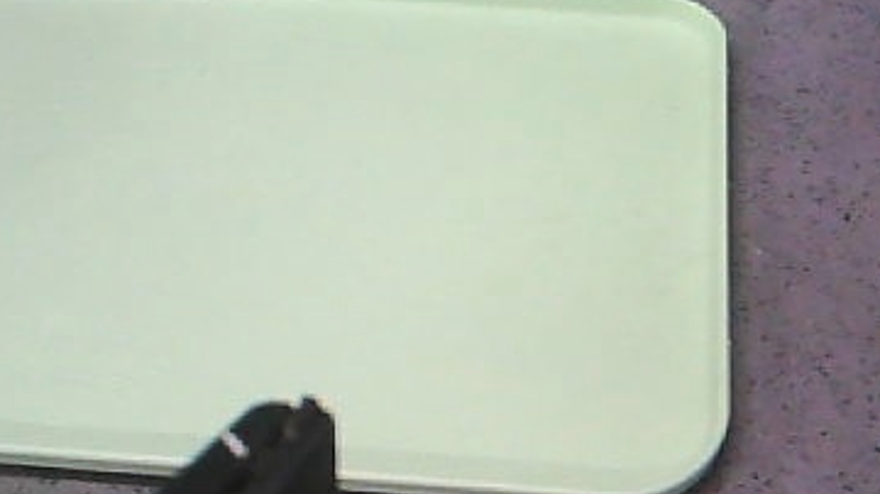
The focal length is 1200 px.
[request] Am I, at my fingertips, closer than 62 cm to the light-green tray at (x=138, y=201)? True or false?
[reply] True.
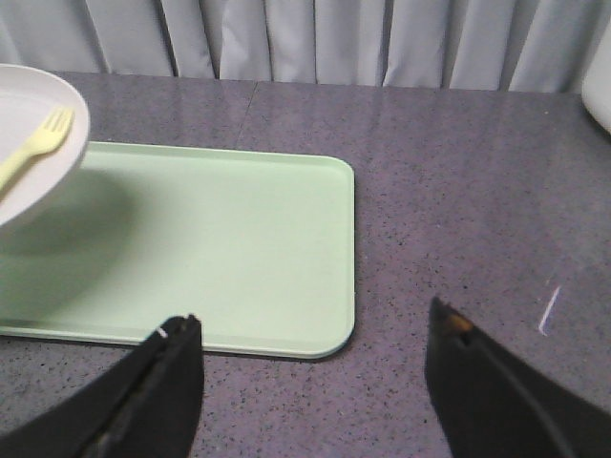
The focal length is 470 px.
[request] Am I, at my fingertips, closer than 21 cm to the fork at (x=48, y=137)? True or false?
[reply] False.
